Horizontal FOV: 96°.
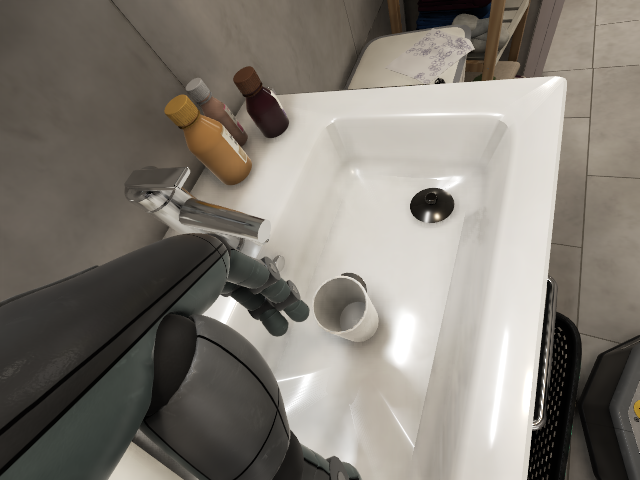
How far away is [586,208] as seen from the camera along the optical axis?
1056 millimetres

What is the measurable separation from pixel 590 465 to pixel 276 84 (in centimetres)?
126.8

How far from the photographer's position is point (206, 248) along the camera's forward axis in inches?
4.65

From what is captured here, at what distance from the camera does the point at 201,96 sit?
0.43 m

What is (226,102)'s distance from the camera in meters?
0.54

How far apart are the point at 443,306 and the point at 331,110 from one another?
1.116ft

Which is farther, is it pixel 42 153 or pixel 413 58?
pixel 413 58

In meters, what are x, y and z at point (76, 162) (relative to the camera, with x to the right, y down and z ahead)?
(-0.303, -0.096, 0.360)

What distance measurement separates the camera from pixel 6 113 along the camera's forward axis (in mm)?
302

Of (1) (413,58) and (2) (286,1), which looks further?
(1) (413,58)

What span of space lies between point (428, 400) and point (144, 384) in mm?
339

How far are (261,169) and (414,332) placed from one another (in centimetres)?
32.9

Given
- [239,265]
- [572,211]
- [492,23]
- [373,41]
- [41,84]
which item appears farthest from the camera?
[572,211]

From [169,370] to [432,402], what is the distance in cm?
32.9

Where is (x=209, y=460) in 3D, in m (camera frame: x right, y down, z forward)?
(-0.030, 0.060, 0.078)

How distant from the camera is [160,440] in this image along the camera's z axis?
0.07 m

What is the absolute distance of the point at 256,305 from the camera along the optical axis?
21.2cm

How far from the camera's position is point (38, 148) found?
32.8 cm

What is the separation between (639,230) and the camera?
97.0 cm

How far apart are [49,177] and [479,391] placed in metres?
0.50

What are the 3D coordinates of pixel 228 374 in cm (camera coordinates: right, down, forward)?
(-2.5, 3.7, 8.0)

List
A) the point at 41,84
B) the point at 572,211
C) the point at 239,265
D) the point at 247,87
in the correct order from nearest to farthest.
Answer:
the point at 239,265
the point at 41,84
the point at 247,87
the point at 572,211

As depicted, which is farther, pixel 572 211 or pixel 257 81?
pixel 572 211
